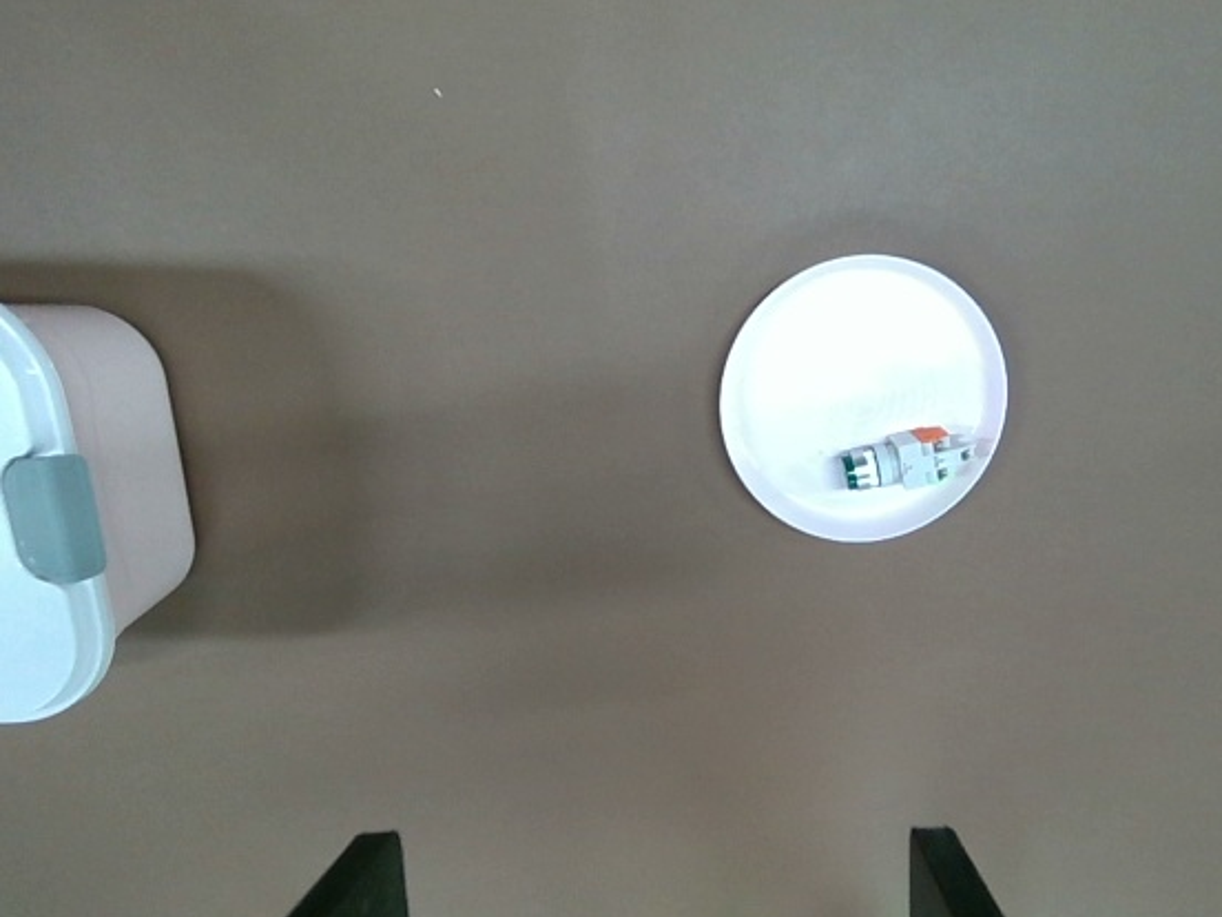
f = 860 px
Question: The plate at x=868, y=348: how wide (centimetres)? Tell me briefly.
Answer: It measures about 18.6 cm.

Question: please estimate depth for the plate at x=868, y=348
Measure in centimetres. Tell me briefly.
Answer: Roughly 55.4 cm from the viewpoint.

